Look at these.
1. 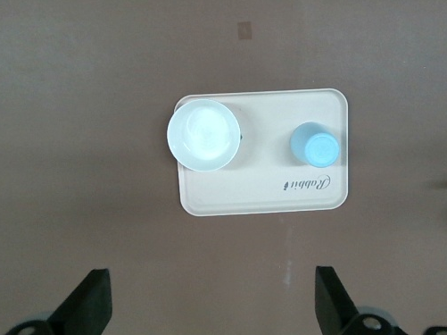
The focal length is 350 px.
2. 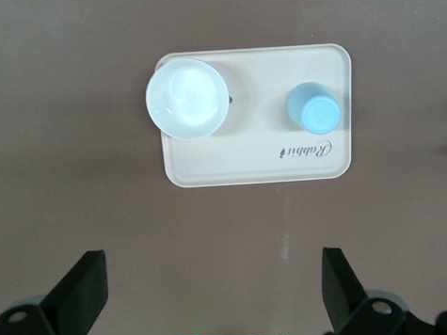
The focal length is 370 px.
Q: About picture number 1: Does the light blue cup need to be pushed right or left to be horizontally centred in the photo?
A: left
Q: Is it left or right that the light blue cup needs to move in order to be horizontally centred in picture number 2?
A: left
